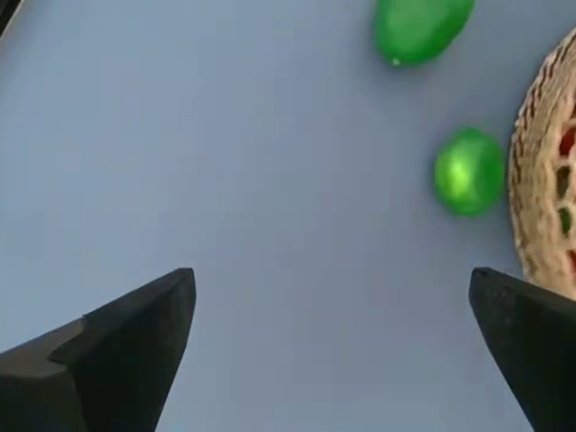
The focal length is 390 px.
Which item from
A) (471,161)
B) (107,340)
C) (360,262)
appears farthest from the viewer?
(360,262)

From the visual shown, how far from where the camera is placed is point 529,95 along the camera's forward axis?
324mm

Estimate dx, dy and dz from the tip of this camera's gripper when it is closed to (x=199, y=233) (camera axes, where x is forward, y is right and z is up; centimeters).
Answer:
(18.9, -8.0, 0.7)

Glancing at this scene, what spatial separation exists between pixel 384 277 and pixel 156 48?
253 millimetres

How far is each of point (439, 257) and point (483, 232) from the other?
4.5cm

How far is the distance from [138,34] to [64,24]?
0.053 m

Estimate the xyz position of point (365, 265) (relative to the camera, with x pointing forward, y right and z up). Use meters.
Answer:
(0.314, 0.063, -0.041)

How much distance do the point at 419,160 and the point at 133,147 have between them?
227 millimetres

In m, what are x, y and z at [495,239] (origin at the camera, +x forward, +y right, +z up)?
(0.328, 0.178, -0.020)

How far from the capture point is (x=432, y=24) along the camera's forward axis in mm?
271

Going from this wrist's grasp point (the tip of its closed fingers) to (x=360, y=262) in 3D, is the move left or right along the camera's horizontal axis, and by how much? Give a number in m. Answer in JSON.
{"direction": "right", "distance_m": 0.046}

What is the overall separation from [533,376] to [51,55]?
34.1 cm

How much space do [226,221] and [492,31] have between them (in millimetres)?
280

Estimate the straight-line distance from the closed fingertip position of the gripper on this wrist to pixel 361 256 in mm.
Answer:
211

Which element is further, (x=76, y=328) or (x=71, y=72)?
(x=71, y=72)

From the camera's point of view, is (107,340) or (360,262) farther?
(360,262)

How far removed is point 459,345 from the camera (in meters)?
0.324

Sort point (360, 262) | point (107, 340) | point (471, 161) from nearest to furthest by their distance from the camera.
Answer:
point (107, 340) → point (471, 161) → point (360, 262)

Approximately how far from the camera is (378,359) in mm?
314

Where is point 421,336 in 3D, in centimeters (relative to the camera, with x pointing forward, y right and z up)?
(32.0, 11.2, -10.1)

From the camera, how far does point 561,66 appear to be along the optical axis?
11.79 inches

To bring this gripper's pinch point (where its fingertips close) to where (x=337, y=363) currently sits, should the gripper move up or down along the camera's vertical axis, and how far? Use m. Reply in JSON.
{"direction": "down", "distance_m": 0.098}

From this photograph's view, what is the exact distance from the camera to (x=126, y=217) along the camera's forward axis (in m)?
0.292

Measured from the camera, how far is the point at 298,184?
0.308 meters

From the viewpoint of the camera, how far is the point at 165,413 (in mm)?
293

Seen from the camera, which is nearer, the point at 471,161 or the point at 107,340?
the point at 107,340

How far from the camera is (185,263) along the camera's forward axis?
0.296 meters
